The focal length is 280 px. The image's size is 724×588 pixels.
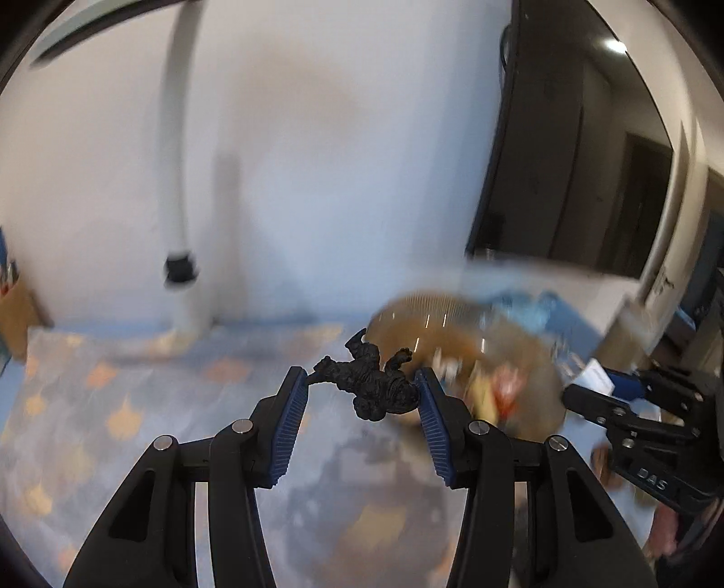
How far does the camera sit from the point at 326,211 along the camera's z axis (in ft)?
1.138

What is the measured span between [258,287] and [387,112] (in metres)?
0.294

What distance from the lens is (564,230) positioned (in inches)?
13.74

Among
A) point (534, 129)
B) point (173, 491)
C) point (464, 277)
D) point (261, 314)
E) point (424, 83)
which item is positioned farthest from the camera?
point (464, 277)

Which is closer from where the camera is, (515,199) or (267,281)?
(515,199)

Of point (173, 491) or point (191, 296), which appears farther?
point (191, 296)

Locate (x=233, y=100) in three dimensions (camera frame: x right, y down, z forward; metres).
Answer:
(-0.143, -0.231, 0.232)

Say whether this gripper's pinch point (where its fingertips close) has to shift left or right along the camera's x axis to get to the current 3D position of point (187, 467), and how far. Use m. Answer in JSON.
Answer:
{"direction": "left", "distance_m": 0.047}

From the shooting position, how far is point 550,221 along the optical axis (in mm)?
330

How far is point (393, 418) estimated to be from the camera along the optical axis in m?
0.294

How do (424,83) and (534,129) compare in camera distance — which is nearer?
(534,129)

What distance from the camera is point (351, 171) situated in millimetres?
326

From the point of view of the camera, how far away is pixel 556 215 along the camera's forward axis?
0.327 metres

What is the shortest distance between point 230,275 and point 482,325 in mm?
379

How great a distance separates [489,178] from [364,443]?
325mm

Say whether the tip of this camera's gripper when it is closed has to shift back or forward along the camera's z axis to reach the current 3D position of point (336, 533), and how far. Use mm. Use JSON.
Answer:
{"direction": "forward", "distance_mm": 46}

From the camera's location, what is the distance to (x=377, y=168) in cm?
33.3

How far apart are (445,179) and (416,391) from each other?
353 millimetres

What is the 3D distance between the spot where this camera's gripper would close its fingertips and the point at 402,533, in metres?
0.180

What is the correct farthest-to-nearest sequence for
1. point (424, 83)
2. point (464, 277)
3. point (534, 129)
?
point (464, 277) → point (424, 83) → point (534, 129)

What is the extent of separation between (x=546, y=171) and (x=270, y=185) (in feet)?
1.191

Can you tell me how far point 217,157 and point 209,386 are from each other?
0.860ft

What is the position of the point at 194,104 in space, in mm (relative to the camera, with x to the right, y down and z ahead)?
(-188, -227, 217)

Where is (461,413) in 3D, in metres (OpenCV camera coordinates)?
(0.033, 0.036, 0.081)

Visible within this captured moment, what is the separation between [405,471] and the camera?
9.33 inches

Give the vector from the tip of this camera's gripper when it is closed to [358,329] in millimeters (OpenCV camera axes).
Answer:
(0, 3, 255)

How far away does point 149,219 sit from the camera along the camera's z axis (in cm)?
27.0
